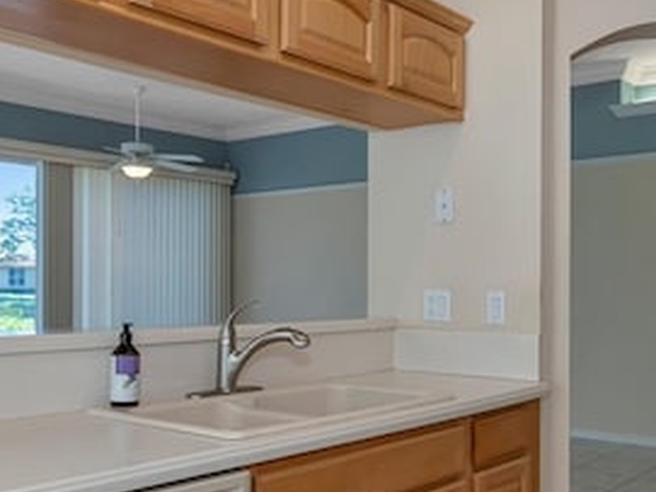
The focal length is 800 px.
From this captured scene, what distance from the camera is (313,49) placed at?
7.43ft

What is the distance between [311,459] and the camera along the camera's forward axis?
1758 mm

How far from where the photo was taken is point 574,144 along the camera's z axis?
637 centimetres

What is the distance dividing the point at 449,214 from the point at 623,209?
3.74 m

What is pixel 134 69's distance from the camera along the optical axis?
7.53 feet

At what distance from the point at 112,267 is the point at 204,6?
16.3 feet

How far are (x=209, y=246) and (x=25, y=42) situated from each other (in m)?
5.51

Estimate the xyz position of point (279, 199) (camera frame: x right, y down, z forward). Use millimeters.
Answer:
(-429, -411, 7521)

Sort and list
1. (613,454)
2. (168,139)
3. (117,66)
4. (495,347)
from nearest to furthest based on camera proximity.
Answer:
(117,66)
(495,347)
(613,454)
(168,139)

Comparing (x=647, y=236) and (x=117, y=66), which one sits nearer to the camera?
(x=117, y=66)

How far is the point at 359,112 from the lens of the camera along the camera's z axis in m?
2.80

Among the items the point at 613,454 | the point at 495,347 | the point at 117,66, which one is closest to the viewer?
the point at 117,66

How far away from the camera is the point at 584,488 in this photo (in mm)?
4781

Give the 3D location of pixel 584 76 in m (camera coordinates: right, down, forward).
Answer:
(1.98, -1.29, 6.15)

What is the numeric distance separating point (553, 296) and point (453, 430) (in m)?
0.78

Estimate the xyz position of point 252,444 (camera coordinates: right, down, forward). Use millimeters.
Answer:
(-150, 407, 1625)

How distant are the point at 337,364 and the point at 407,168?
0.80m

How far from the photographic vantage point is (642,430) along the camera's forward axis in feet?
19.6

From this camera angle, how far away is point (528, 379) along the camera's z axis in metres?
2.62

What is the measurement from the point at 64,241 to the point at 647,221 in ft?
14.8

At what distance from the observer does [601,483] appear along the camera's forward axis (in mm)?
4884

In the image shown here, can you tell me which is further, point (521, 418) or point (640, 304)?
point (640, 304)

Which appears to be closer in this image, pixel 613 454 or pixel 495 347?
pixel 495 347
